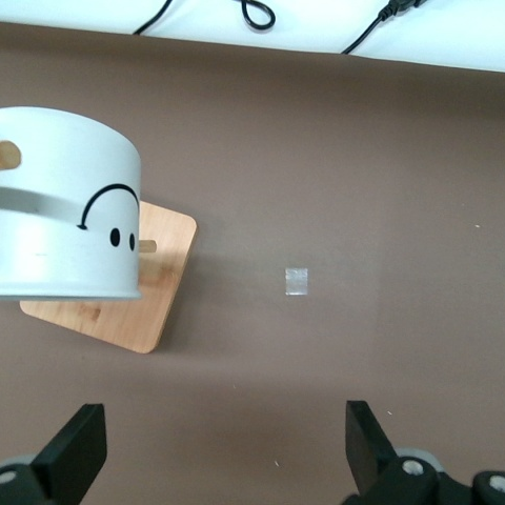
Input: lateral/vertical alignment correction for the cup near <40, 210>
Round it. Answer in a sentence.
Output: The lateral and vertical move bringing the gripper in line with the cup near <40, 210> is 3 inches left and 3 inches up.
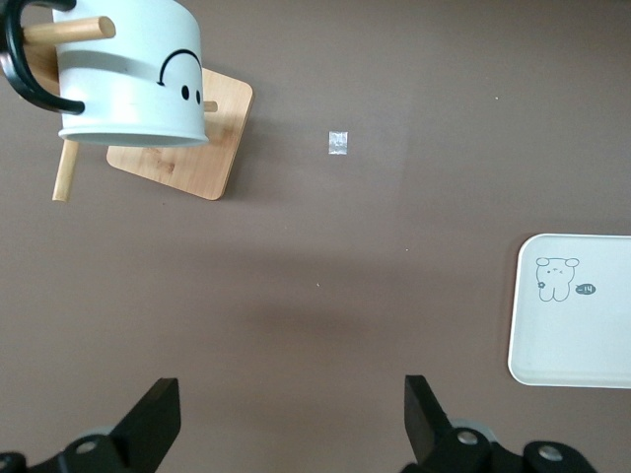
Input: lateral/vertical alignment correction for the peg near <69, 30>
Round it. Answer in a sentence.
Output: The lateral and vertical move bringing the gripper in line with the peg near <69, 30> is 4 inches left and 6 inches up.
